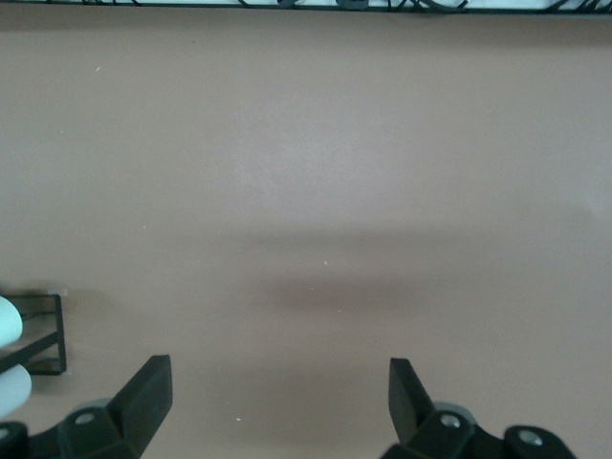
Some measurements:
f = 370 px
Query: Please report the distance between the lens and the rack seen at (42, 338). Round it. Don't use digits.
Result: Fifty-five centimetres.
Query: Please report the distance between the lens and the spot at (391, 73). Round it. Don't use digits.
Result: Fifty-four centimetres.
Query: Please report the distance between the lens and the spot at (179, 218). Round it. Don't use digits.
Result: Fifty-seven centimetres.
Query: Please report the distance between the lens and the spot at (29, 298). Round it. Don't use digits.
Result: Fifty-nine centimetres.
Query: Please report the distance between the lens and the spot at (149, 275). Round it. Don't use digits.
Result: Fifty-eight centimetres.
Query: Please report the distance between the lens and the spot at (549, 322). Round it. Don't use digits.
Result: Fifty-eight centimetres.
Query: In three-dimensional space, how far apart are the spot at (391, 73) and the rack seen at (42, 338)? Round it. Don't use digits.
Result: Sixty-six centimetres.
Query: Compute the depth of the spot at (447, 296) in camera coordinates. Round it. Don't use digits.
Result: Fifty-eight centimetres.
